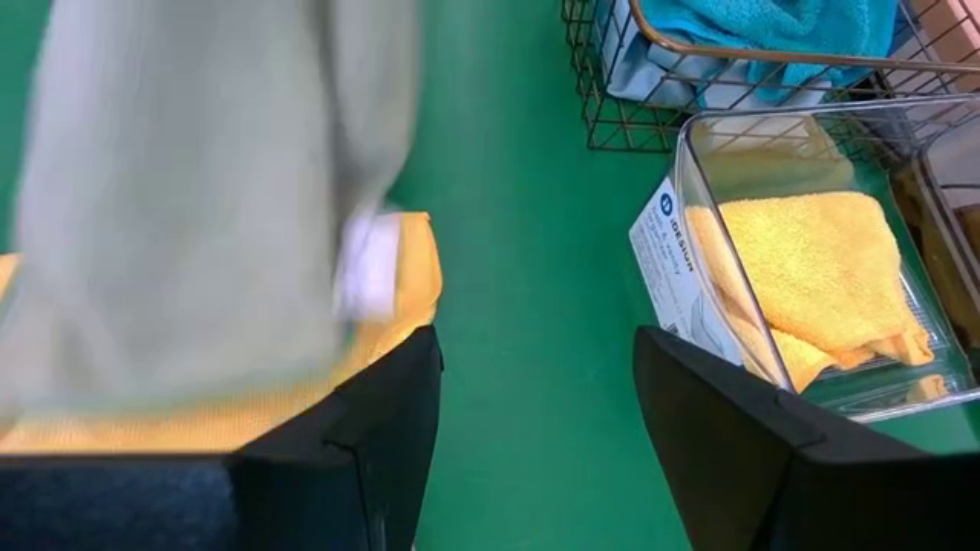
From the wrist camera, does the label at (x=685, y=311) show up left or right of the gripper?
Measured against the claw, the label at (x=685, y=311) lies right.
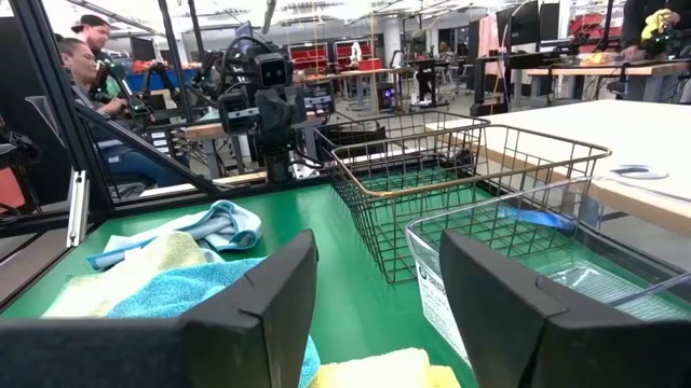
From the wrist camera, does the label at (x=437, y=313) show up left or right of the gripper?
Measured against the claw, the label at (x=437, y=313) lies right.
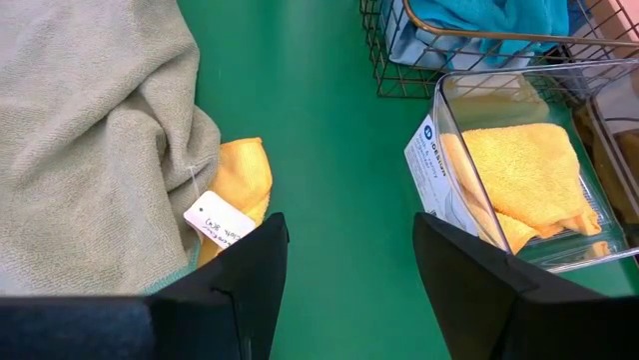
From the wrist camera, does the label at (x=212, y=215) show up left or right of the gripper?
Measured against the claw, the label at (x=212, y=215) lies left.
